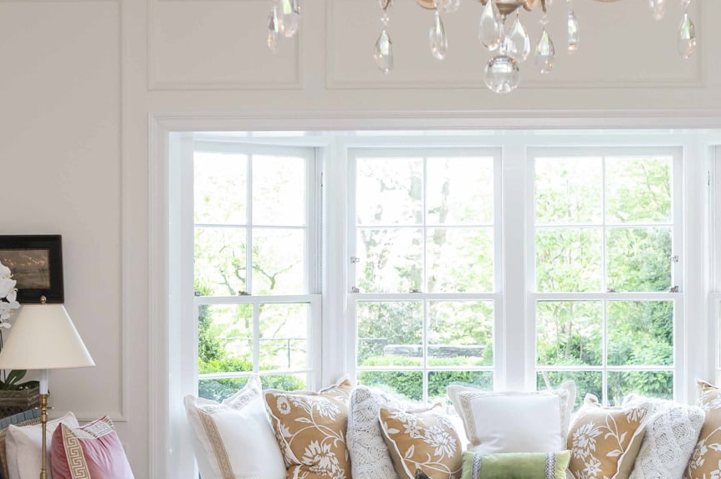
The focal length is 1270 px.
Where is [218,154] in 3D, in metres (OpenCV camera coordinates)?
(-0.64, -0.38, 5.86)

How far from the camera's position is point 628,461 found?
540 cm

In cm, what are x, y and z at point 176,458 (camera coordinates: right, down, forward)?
(-79, 95, 550)

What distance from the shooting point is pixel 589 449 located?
543 cm

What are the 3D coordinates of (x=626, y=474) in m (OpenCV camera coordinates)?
(1.15, 1.02, 5.40)

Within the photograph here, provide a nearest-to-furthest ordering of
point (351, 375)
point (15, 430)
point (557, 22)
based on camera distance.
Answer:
point (15, 430) → point (557, 22) → point (351, 375)

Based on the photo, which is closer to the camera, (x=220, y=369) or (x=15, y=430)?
(x=15, y=430)

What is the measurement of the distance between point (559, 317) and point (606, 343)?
0.26 metres

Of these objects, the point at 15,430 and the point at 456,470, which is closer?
the point at 15,430

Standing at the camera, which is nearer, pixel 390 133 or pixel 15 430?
pixel 15 430

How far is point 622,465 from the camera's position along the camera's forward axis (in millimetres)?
5384

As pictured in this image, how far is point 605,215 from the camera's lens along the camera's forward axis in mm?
6068

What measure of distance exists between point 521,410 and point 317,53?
1.78 meters

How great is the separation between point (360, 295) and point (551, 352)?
0.96 meters

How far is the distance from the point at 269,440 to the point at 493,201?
1.62m

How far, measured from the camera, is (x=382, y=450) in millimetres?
5437

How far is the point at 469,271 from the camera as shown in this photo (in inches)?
241

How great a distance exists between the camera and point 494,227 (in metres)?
6.10

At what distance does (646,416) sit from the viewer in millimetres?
5483

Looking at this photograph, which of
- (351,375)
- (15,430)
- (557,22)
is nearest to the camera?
(15,430)

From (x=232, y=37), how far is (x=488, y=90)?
1.07m

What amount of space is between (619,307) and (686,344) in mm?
363

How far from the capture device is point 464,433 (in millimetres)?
5638
